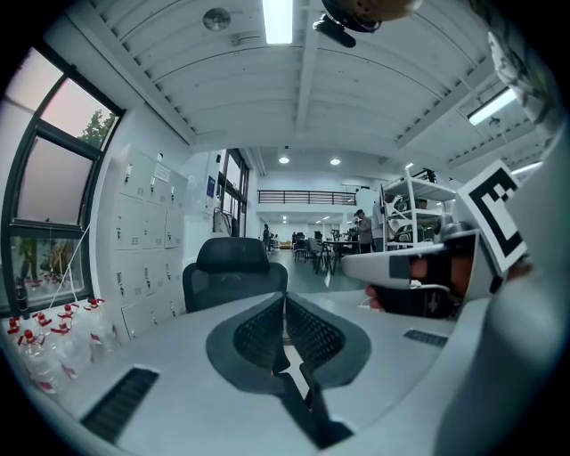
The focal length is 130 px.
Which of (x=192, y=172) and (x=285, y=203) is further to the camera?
(x=285, y=203)

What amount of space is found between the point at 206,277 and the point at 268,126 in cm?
226.4

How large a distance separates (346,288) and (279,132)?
2.698 m

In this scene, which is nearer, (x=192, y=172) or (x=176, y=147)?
(x=176, y=147)

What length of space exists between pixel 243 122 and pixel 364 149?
2.033 metres

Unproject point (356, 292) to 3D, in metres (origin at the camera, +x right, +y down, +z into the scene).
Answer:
(1.107, 0.993, 1.821)

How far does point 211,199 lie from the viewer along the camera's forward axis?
109.37 inches

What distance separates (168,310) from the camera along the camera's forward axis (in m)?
1.095

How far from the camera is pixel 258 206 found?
5.619 metres

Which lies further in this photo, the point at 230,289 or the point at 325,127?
the point at 325,127

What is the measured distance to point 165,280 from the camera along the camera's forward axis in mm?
1122

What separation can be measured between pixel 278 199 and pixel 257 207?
3.058 ft

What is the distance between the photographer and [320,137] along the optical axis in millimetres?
1860

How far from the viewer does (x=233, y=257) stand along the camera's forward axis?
23.85 inches

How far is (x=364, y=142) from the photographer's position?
1.874 meters

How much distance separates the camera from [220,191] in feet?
12.148

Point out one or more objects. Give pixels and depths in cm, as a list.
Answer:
- chair backrest [233,258]: 60.5 cm

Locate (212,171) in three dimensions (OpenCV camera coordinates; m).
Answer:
(-1.657, -1.305, 2.747)
